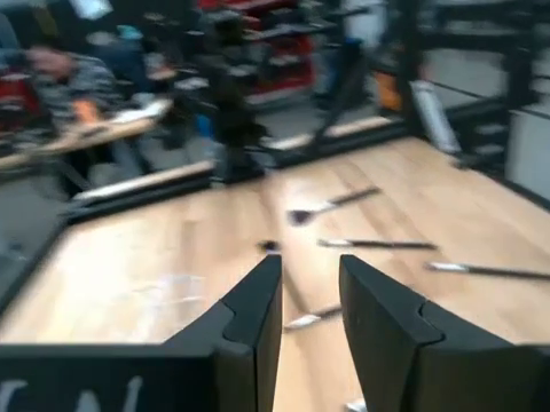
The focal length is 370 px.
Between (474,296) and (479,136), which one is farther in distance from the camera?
(479,136)

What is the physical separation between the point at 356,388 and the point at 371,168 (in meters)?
0.434

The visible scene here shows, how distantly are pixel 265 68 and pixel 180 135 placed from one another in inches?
64.91

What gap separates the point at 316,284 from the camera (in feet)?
1.392

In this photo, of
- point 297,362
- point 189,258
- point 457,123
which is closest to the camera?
point 297,362

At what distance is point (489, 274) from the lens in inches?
14.93

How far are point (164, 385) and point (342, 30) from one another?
13.775ft

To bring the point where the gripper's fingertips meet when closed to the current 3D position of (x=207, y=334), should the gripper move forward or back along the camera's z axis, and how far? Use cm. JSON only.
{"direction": "back", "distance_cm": 4.8}

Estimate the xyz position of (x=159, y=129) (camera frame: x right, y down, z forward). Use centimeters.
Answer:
(-63.1, -41.8, 203.9)

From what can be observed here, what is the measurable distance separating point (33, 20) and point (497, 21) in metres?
3.943

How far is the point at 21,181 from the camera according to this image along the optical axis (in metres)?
3.995

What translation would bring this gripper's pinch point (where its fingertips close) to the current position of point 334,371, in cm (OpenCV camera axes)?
(4.0, 12.4, 21.1)

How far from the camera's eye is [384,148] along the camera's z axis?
737 mm

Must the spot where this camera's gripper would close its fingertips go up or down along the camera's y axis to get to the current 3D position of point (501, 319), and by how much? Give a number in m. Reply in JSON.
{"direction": "down", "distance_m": 0.082}

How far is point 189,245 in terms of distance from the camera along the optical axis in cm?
56.5

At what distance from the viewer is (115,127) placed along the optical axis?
1.876 meters

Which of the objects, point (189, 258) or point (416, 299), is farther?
point (189, 258)

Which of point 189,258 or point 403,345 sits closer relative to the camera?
point 403,345

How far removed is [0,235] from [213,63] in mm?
3137

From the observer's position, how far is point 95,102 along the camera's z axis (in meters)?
2.215

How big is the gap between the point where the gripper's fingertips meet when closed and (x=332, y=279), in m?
0.328

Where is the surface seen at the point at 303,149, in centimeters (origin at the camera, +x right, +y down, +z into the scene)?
(5.6, -11.4, 74.5)

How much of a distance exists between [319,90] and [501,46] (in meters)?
3.355

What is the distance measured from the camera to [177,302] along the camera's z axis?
45.0cm

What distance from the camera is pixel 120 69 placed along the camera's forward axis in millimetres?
2743

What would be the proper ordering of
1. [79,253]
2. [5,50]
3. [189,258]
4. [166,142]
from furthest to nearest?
[5,50]
[166,142]
[79,253]
[189,258]

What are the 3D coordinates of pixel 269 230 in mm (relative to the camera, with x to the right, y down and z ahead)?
(-8, 37, 554)
